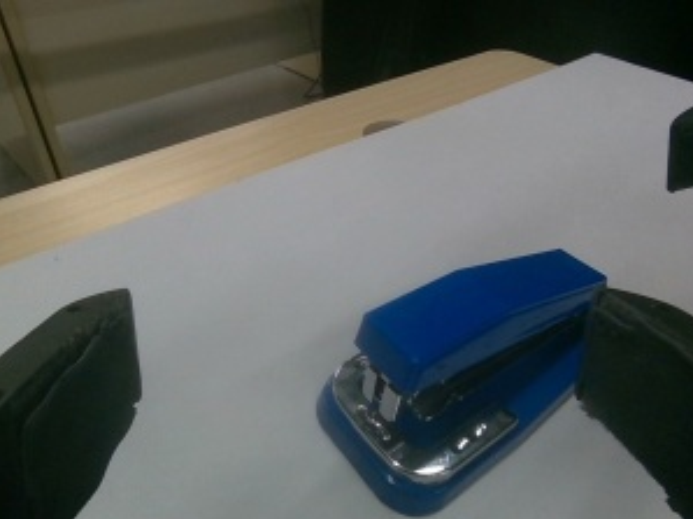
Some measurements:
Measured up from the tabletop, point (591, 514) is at 0 cm.
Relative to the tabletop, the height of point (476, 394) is 2 cm.
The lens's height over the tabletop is 16 cm.
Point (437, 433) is 2 cm above the tabletop.
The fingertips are 8 cm off the tabletop.
